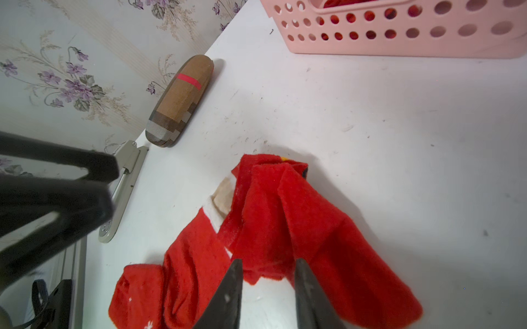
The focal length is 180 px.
**Do you know how far the fingertips are from the brown plaid case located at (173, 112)?
(A) 5.6 centimeters
(B) 15.6 centimeters
(C) 26.1 centimeters
(D) 9.3 centimeters**
(C)

**Vertical offset of the pink basket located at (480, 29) w.r.t. gripper axis, end-effector frame.
(A) 10.6 centimeters up
(B) 10.6 centimeters down**
(A)

**left/right distance from the fingertips to the pink basket
(A) 13.0 centimeters left
(B) 13.0 centimeters right**
(B)

**How far to go forward till I'm level with the pink basket?
(A) 7.3 centimeters
(B) 3.4 centimeters**
(A)

